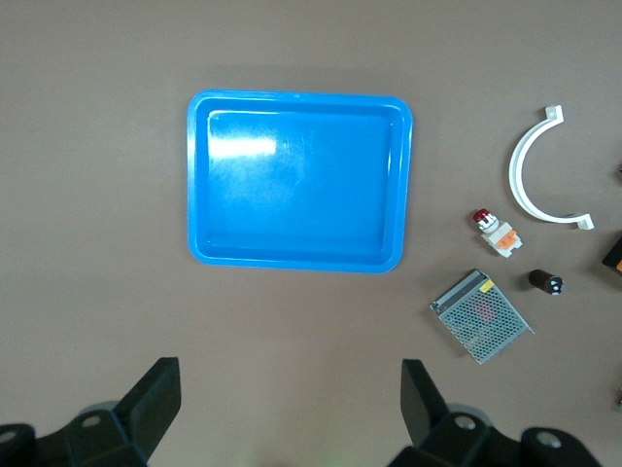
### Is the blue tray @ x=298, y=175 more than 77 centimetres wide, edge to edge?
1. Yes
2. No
2

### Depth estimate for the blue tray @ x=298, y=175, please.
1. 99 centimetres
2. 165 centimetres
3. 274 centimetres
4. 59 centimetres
4

